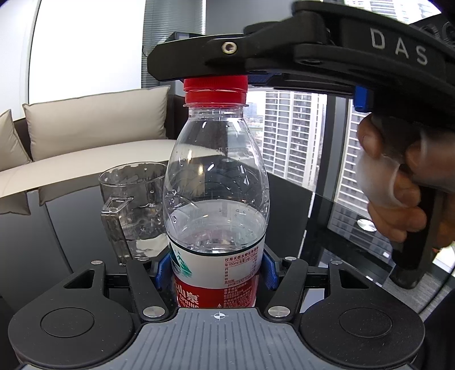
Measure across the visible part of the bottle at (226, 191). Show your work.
Physical size ≈ 5.5 cm
Edge pixels: (163, 193), (268, 190)
Size in pixels = √((268 - 163)² + (193 - 190)²) = 105 px
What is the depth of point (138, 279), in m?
0.083
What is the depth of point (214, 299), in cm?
11.6
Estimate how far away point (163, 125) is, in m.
1.456
